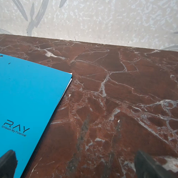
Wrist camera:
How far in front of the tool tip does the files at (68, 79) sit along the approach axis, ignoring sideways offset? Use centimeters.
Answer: Still 19.1 cm.
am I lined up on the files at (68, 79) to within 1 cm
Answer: No
